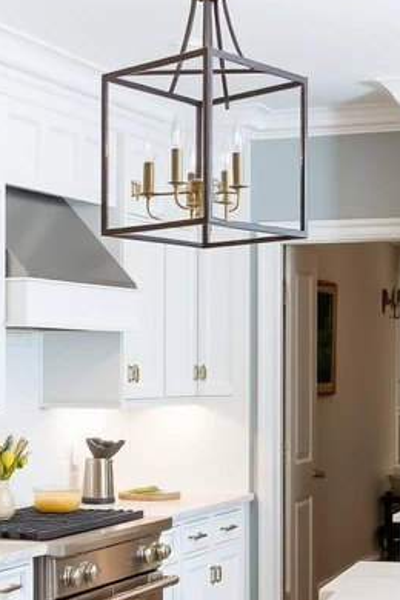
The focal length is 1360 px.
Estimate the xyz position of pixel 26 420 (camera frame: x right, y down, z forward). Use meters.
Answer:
(-0.74, 0.51, 5.75)

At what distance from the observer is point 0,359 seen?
489 cm

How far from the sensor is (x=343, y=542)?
855cm

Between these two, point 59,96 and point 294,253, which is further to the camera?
point 294,253

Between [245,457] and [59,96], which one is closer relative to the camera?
[59,96]

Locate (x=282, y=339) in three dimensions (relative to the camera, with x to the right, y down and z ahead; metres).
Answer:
(0.40, 0.19, 6.58)

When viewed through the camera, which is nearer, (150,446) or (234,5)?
(234,5)

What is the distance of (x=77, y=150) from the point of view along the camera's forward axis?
5.54 metres

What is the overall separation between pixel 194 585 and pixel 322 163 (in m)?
2.04

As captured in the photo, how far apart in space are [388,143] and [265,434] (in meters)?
1.47

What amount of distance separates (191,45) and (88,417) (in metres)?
1.83

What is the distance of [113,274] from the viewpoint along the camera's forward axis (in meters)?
5.57

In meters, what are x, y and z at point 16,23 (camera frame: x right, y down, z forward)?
(-0.64, -0.95, 4.85)

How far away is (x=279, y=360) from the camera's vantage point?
21.5 feet

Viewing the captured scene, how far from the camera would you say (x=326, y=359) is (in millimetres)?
8357

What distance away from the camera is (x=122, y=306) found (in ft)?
18.4

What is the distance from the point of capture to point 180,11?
15.7 ft

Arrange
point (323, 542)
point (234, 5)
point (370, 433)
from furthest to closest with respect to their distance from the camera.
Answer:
point (370, 433) > point (323, 542) > point (234, 5)

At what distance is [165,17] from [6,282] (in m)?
1.09

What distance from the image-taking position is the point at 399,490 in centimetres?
998

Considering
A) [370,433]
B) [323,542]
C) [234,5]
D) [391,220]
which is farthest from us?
[370,433]

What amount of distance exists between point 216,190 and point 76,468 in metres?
3.93

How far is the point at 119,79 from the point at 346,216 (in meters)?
3.95
